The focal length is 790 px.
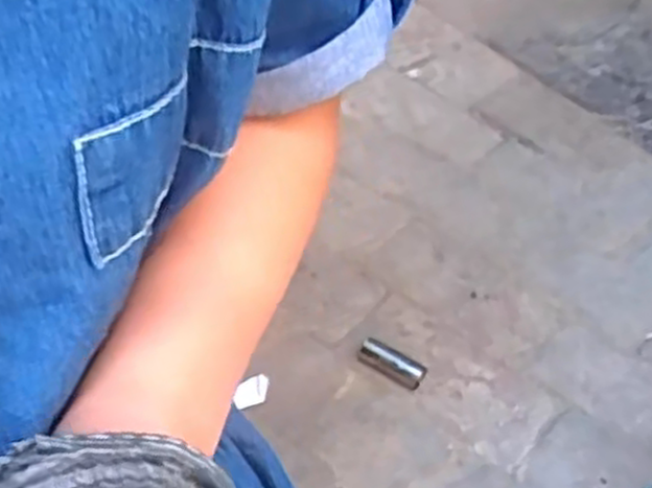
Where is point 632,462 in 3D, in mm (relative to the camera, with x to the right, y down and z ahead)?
(325, 230, 790)

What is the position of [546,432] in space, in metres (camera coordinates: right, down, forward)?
(0.238, 0.202, 0.815)

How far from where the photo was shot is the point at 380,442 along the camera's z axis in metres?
0.81

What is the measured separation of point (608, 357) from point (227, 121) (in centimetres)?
75.0

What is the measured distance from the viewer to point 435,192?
3.644 ft

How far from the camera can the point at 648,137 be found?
1161 mm

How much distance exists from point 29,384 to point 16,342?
0.01 metres

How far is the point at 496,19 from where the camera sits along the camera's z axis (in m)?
1.39

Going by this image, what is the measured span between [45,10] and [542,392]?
2.488 feet

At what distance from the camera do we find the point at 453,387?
33.62 inches

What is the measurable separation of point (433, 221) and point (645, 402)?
0.36 metres

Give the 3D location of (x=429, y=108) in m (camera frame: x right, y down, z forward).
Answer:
(0.161, -0.199, 1.228)

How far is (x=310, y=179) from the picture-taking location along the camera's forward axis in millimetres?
354

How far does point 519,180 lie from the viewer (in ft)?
3.67

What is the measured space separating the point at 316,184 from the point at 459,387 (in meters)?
0.55

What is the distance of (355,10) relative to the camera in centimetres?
32.4

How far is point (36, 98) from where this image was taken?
0.651 feet
